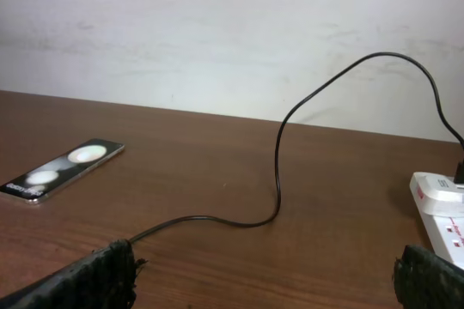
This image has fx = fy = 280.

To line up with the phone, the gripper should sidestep left.
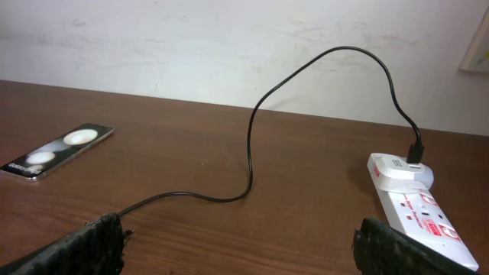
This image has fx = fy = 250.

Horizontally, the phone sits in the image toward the left.
